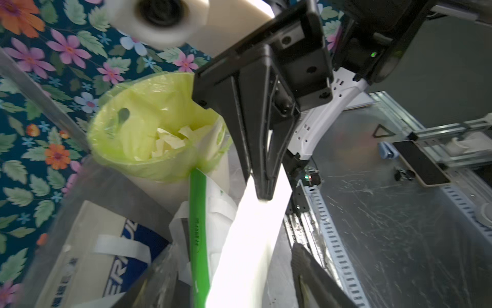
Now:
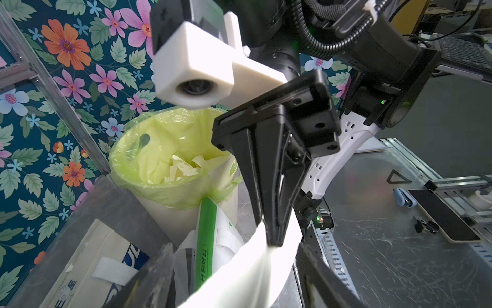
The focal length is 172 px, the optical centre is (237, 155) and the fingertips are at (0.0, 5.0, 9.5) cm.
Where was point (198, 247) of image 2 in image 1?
[191, 216]
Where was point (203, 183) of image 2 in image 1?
[189, 155]
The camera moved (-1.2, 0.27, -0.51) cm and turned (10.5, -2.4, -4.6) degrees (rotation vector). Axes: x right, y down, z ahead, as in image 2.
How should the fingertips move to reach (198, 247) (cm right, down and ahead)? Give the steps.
In image 1: (191, 216)
Lens distortion: small
Corrected for the turn = (191, 216) rotated by (-10.5, 2.4, 4.6) degrees = (189, 249)
Disparity in x = 189 - 198 = -9 px, too small to triangulate
Depth by eye ~ 25.4 cm
Right of the camera ~ -5.7 cm
Down from the camera ~ 12.7 cm
From the fingertips = (right, down, depth) - fingertips = (-5.7, 12.7, 25.4) - (0.0, 5.0, 9.5) = (-5.7, 7.7, 15.9) cm
If I closed now, would that point be between the fingertips? no
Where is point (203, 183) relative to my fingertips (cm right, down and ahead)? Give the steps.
In image 1: (189, 155)
Lens distortion: small
Corrected for the turn = (189, 155) rotated by (-10.5, 2.4, 4.6) degrees = (195, 183)
Disparity in x = 195 - 203 = -8 px, too small to triangulate
Depth by eye ~ 29.2 cm
Right of the camera ~ -5.9 cm
Down from the camera ~ 4.5 cm
From the fingertips = (right, down, depth) - fingertips = (-5.9, 4.5, 29.2) - (0.0, 5.0, 9.5) = (-5.9, -0.5, 19.7) cm
If I closed now, would that point be between the fingertips? no
